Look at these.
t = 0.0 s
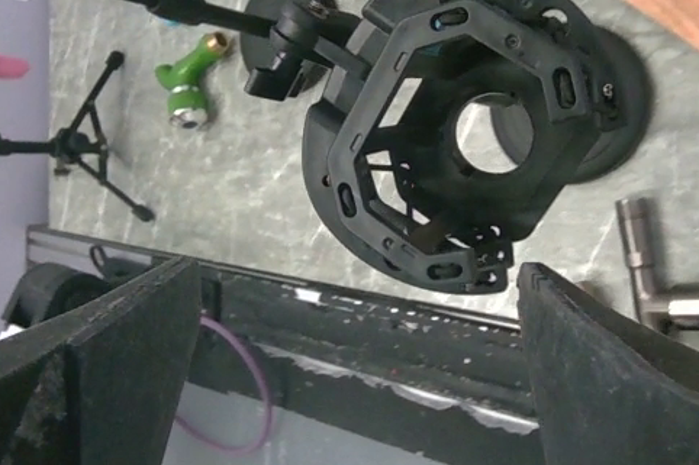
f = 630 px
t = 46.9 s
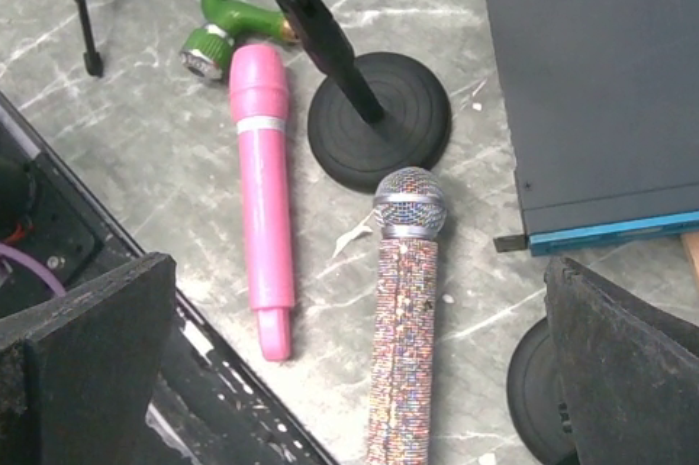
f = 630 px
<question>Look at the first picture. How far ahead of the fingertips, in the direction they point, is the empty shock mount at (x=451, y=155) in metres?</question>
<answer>about 0.081 m</answer>
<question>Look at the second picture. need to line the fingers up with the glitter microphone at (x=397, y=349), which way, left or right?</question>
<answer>right</answer>
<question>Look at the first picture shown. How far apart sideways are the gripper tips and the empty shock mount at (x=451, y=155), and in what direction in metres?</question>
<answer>0.032 m right</answer>
